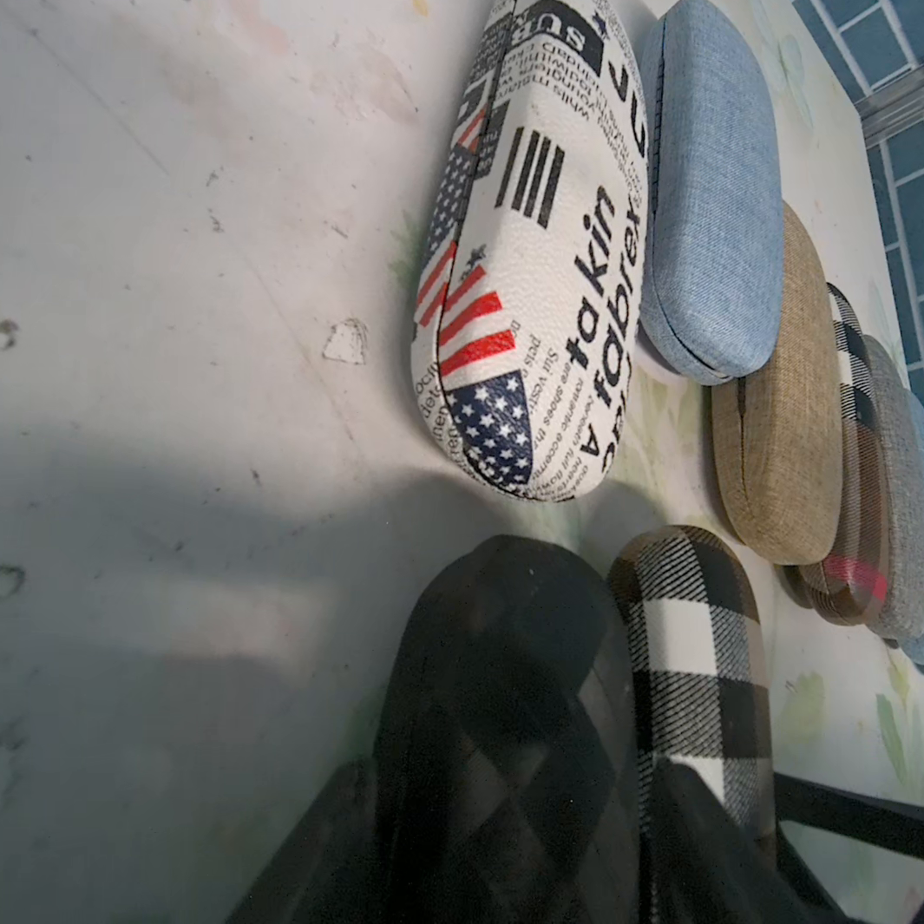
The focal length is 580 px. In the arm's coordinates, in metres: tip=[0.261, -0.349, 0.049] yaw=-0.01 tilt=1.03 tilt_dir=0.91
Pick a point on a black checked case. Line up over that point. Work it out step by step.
Black checked case: at (509, 651)
Where the gripper would land: (512, 771)
Offset right in the image ~ 0.002 m
Offset up in the image ~ 0.017 m
Image right, in the arm's axes = (cos(yaw), sin(yaw)) = (cos(-0.01), sin(-0.01)) = (1.000, -0.010)
Image up, in the arm's axes = (-sin(yaw), cos(yaw)) = (0.010, 1.000)
Move = offset right * image right + offset up * image up = 0.002 * (1.000, -0.010) + 0.017 * (0.010, 1.000) = (0.002, 0.017) m
Goal = tip + move = (0.261, -0.349) + (0.002, 0.017) = (0.263, -0.332) m
Distance to move = sqrt(0.002**2 + 0.017**2) = 0.017 m
Lined up to begin with (within 0.02 m)? 0.017 < 0.02, so yes
